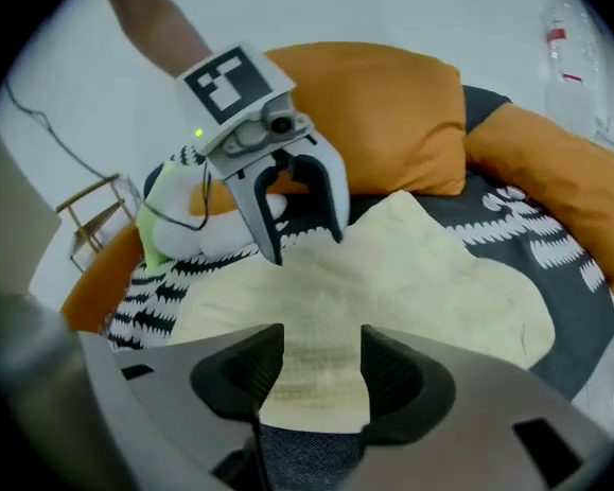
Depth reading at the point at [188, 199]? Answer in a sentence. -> From the lens, the point at [188, 199] is about 33.4 cm away.
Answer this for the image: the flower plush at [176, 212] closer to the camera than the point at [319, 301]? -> no
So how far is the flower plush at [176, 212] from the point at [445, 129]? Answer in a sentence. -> The flower plush at [176, 212] and the point at [445, 129] are 59.0 cm apart.
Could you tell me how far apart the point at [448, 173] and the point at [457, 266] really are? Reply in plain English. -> Straight-line distance, the point at [448, 173] to the point at [457, 266]: 21.4 cm.
